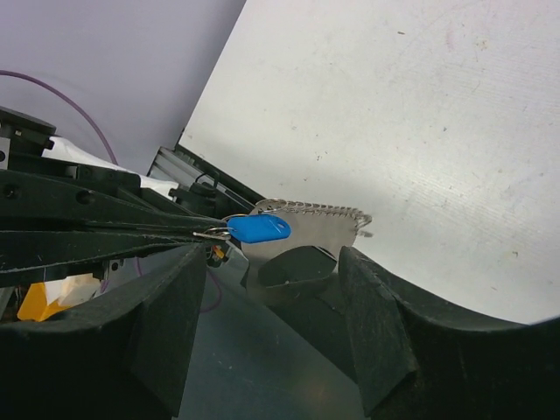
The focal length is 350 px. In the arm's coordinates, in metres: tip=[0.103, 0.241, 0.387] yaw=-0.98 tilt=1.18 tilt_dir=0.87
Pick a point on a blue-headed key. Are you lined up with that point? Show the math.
Blue-headed key: pixel (259, 229)
Spot straight below the gripper: (435, 277)
Offset right in the image ≈ -0.046 m
Offset up in the image ≈ 0.021 m
Image right, in the arm's axes = (cos(yaw), sin(yaw)) = (cos(-0.98), sin(-0.98)) = (0.557, -0.830)
Image up, in the arm's axes = (-sin(yaw), cos(yaw)) = (0.830, 0.557)
Move = offset right * image right + offset up * image up = -0.046 * (0.557, -0.830) + 0.021 * (0.830, 0.557) = (-0.008, 0.050) m
Goal = tip + move = (0.103, 0.241) + (-0.008, 0.050) = (0.095, 0.291) m
Distance to move = sqrt((-0.008)^2 + 0.050^2) = 0.051 m
Lined up (within 0.02 m)? 0.051 >= 0.02, so no
